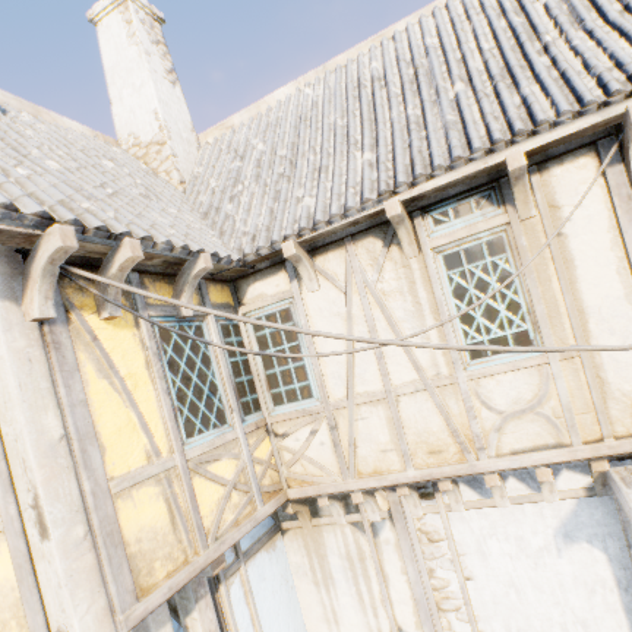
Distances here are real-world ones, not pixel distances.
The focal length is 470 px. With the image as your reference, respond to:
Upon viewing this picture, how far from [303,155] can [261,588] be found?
18.6 ft

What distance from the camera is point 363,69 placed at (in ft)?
23.1

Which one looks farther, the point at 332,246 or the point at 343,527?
the point at 343,527

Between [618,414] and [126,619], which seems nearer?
[126,619]

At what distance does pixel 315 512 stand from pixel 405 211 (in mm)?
4117

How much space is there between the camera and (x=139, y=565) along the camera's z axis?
3.55m

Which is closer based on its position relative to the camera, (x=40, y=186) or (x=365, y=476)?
(x=40, y=186)

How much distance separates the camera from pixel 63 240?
325cm

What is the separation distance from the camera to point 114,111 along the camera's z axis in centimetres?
813

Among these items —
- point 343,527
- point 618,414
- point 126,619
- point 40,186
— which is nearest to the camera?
point 126,619

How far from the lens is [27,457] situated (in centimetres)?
311

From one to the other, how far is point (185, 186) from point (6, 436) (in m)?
5.43

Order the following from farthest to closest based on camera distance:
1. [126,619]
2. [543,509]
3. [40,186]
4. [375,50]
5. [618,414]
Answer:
[375,50]
[543,509]
[618,414]
[40,186]
[126,619]

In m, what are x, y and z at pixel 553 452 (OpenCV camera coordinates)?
(2.35, 1.37, 4.60)

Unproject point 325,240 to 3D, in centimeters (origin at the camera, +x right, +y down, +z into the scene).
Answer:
(10, -85, 552)

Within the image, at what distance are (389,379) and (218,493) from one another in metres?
2.23

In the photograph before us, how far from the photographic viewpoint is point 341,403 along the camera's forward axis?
5.47 m

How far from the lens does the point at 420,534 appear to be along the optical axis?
5727mm

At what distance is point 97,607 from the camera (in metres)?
3.15

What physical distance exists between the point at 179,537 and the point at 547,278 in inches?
168

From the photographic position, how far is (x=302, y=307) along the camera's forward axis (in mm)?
5653

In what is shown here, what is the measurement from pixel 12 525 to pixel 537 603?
5.47 m

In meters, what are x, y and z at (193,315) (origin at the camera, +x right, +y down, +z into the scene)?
(-1.35, 0.01, 5.13)
